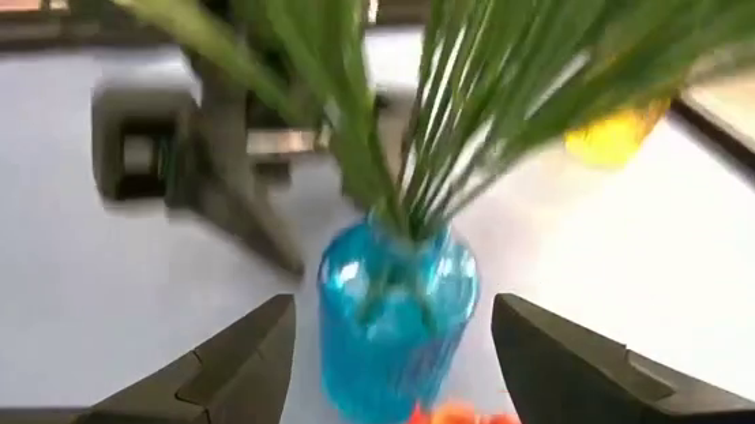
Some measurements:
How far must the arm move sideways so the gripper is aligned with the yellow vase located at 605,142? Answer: About 18.6 centimetres to the right, I think.
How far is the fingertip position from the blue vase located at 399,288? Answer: 4.1 centimetres, roughly.
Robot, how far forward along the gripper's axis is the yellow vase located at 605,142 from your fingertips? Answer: Still 26.8 centimetres.
